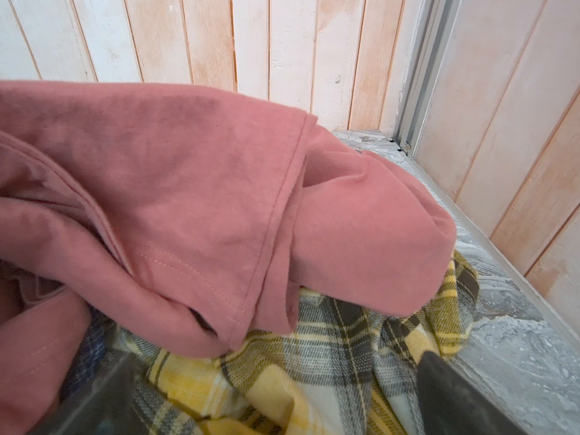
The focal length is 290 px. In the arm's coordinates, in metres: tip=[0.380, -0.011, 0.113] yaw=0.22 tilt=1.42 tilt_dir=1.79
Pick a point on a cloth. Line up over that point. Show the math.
Cloth: pixel (310, 398)
Where the gripper would land: (278, 433)
Gap right in the image ≈ 0.015 m
Gap up in the image ≈ 0.011 m
Image right, in the arm's axes = (cos(yaw), sin(yaw)) = (cos(0.22), sin(0.22)) = (0.976, 0.218)
Image up, in the arm's axes = (-sin(yaw), cos(yaw)) = (-0.218, 0.976)
Move = gap right × image right + gap up × image up = 0.015 × (0.976, 0.218) + 0.011 × (-0.218, 0.976) = (0.012, 0.014) m
Goal = tip + move = (0.380, -0.011) + (0.012, 0.014) = (0.392, 0.003) m
Distance to move = √(0.012² + 0.014²) = 0.018 m
Lined up to begin with (within 0.02 m)? 0.018 < 0.02, so yes
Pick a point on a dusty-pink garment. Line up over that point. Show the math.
Dusty-pink garment: pixel (183, 200)
Where the gripper would land: (278, 433)
Gap right in the image ≈ -0.040 m
Gap up in the image ≈ 0.058 m
Image right, in the arm's axes = (cos(yaw), sin(yaw)) = (cos(0.22), sin(0.22)) = (0.976, 0.218)
Image up, in the arm's axes = (-sin(yaw), cos(yaw)) = (-0.218, 0.976)
Move = gap right × image right + gap up × image up = -0.040 × (0.976, 0.218) + 0.058 × (-0.218, 0.976) = (-0.052, 0.048) m
Goal = tip + move = (0.380, -0.011) + (-0.052, 0.048) = (0.328, 0.037) m
Distance to move = √((-0.052)² + 0.048²) = 0.071 m
Lined up to begin with (within 0.02 m)? 0.071 ≥ 0.02, so no
